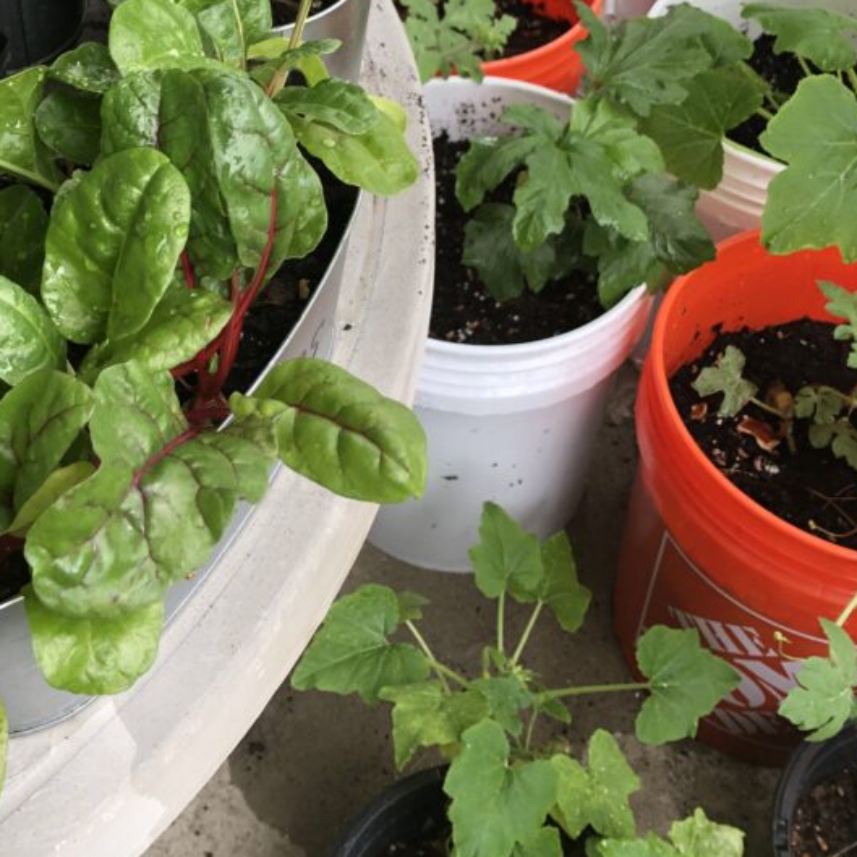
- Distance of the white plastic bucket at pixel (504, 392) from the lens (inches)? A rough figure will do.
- 65 inches
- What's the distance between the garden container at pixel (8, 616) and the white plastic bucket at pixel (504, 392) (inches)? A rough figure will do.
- 31 inches
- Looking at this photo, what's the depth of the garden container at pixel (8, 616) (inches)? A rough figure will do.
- 36 inches
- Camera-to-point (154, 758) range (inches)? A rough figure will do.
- 40 inches
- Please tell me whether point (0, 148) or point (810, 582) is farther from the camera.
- Point (810, 582)
